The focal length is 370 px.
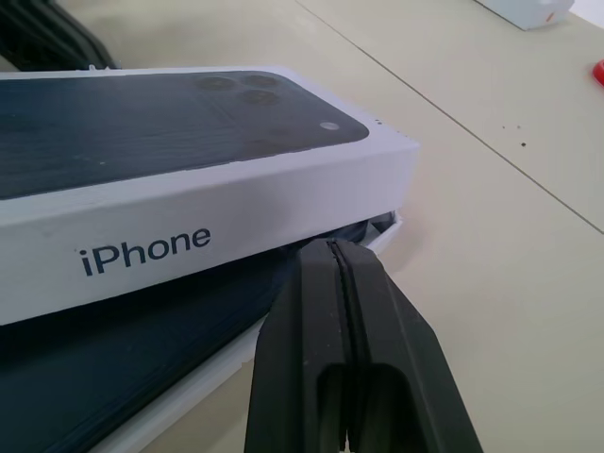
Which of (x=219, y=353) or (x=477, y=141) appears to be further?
(x=477, y=141)

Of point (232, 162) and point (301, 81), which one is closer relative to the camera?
point (232, 162)

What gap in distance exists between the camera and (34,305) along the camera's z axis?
88mm

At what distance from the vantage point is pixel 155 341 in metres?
0.10

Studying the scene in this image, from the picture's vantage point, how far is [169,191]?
0.09 m

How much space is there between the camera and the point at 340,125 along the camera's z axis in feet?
0.47

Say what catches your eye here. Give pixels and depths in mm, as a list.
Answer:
- phone (142, 350): 97 mm

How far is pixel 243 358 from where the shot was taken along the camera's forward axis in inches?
4.32

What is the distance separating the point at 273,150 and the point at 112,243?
0.05 m

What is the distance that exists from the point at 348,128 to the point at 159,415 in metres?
0.11

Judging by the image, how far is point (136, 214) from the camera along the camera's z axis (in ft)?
0.29

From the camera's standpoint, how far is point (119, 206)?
0.281 feet

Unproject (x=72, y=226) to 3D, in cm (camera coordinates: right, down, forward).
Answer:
(-5.1, 0.0, 8.3)

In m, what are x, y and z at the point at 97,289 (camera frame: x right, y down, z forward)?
(-0.051, 0.016, 0.095)

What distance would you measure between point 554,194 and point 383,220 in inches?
6.07

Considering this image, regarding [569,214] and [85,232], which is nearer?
[85,232]

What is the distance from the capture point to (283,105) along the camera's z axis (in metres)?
0.15

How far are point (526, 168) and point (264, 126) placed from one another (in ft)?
0.68
